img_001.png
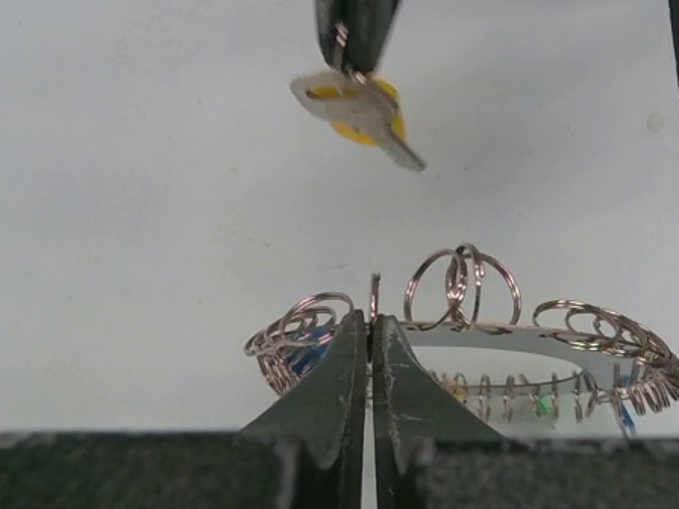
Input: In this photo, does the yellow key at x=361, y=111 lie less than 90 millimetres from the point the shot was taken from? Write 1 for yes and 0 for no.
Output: 0
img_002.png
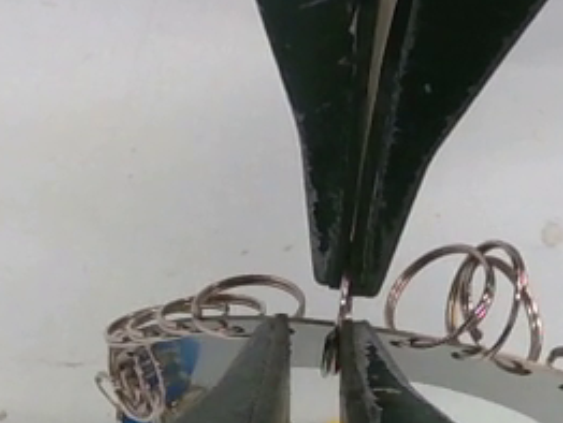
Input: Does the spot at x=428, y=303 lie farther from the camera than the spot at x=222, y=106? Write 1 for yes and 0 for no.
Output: 0
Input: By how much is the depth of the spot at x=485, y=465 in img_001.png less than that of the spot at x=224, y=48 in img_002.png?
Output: 416 millimetres
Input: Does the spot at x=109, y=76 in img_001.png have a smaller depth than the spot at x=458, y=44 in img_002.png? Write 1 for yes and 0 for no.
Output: 0
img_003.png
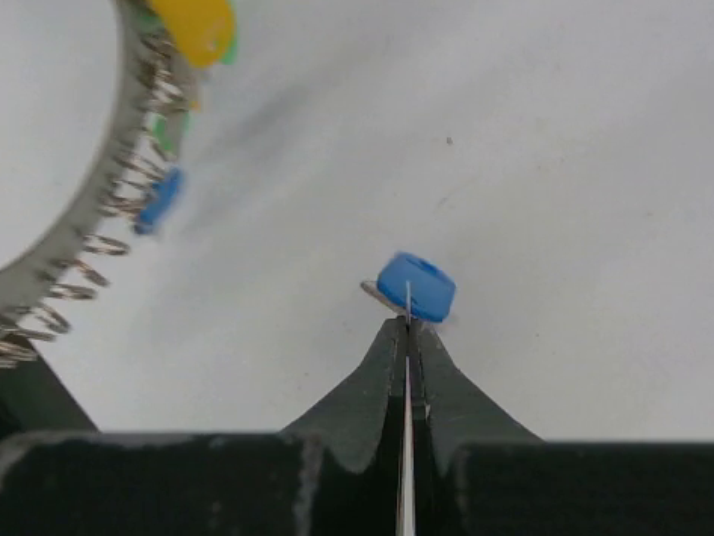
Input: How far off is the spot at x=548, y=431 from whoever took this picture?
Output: Roughly 338 millimetres
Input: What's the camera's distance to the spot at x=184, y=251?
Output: Roughly 339 millimetres
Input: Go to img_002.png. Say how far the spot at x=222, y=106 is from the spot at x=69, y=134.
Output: Roughly 79 millimetres
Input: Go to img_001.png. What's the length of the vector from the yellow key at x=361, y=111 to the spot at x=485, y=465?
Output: Roughly 124 millimetres
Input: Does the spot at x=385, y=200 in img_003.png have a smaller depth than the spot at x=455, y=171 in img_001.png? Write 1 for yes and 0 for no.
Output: 1
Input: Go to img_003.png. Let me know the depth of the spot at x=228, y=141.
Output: Roughly 347 millimetres
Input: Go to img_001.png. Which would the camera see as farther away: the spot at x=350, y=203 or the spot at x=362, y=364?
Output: The spot at x=350, y=203
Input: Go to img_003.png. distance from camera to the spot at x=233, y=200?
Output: Roughly 344 millimetres
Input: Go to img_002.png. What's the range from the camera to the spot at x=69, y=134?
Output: Roughly 435 millimetres
